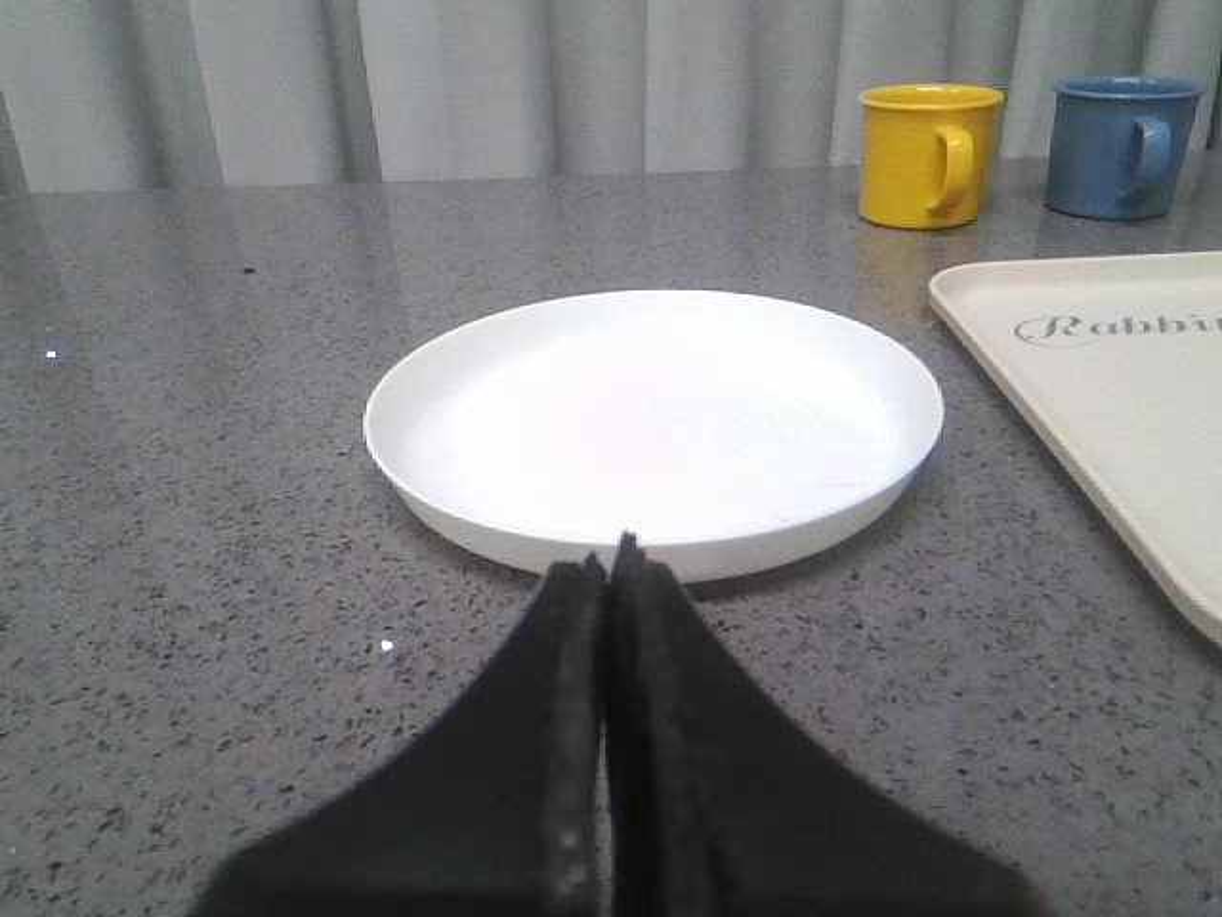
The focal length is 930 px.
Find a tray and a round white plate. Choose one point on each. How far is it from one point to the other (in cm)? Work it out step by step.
Tray: pixel (1100, 348), depth ≈ 36.4 cm
Round white plate: pixel (732, 428), depth ≈ 32.2 cm
Gap in the image plane ≈ 15.0 cm
Depth gap = 36.4 - 32.2 = 4.2 cm
Straight-line distance = √(gap in the image plane² + depth gap²) = √(15.0² + 4.2²) = 15.6 cm
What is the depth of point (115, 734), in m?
0.21
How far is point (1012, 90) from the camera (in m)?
0.69
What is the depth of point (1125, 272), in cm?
42.7
